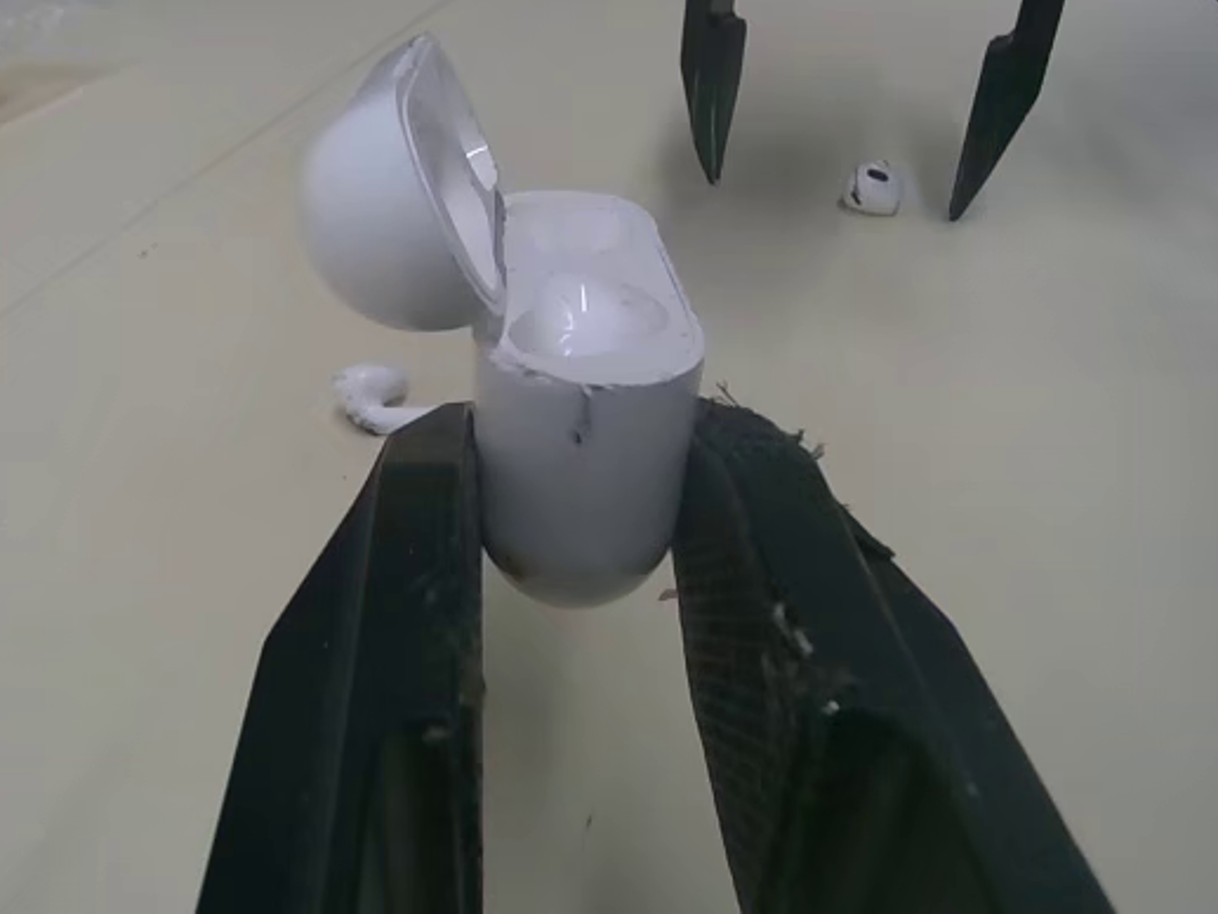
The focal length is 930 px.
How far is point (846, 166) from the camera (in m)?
0.303
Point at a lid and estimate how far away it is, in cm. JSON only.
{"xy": [392, 184], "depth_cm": 7.6}
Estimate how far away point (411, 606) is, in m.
0.065
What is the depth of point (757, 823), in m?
0.068
